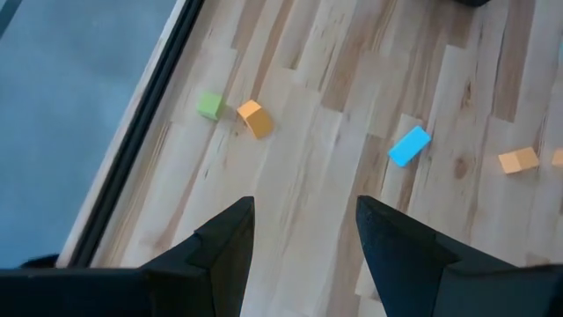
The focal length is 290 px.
the orange at (253,118) approach-axis distance ahead of gripper: 31.2 cm
the orange at (253,118) horizontal side vs hand: left
